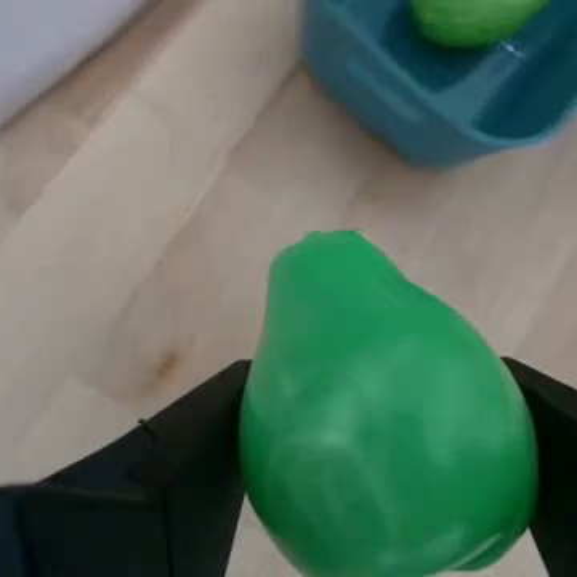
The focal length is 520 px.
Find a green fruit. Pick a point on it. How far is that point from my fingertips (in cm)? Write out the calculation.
Where the fingertips would meet: at (373, 379), depth ~ 10.9 cm
Green fruit: at (387, 430), depth ~ 6.8 cm
Forward = object depth - fingertip depth = 6.8 - 10.9 = -4.1 cm
Right of the fingertips ~ -0.2 cm
Down from the fingertips ~ 0.0 cm
Total distance = sqrt(forward**2 + right**2 + down**2) = sqrt((-4.1)**2 + (-0.2)**2 + 0.0**2) = 4.1 cm
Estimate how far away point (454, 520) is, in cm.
6.6
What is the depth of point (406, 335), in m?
0.075
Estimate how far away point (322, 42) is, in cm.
17.1
